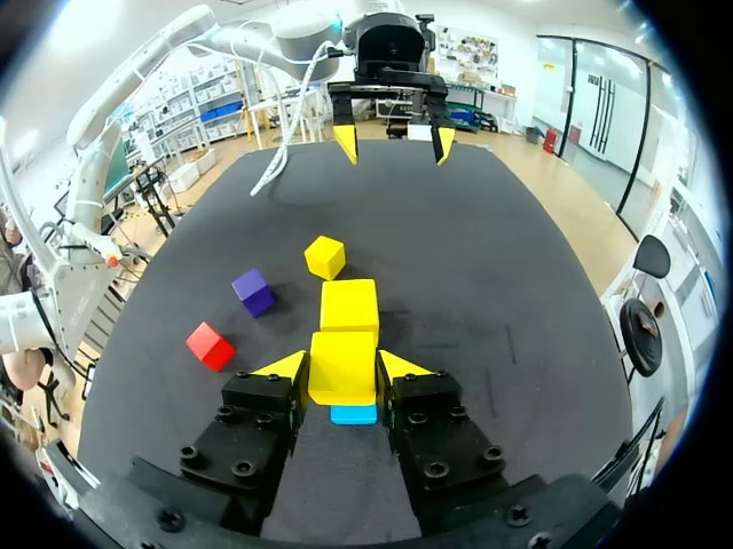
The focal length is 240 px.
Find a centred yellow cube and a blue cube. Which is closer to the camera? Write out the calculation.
Centred yellow cube: at (326, 252), depth ≈ 24.2 cm
Blue cube: at (250, 286), depth ≈ 21.6 cm
Depths: 21.6 < 24.2
Answer: blue cube
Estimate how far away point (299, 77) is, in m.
0.336
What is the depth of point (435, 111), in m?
0.209
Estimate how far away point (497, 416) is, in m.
0.141
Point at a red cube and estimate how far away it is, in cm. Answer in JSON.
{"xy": [212, 349], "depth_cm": 17.3}
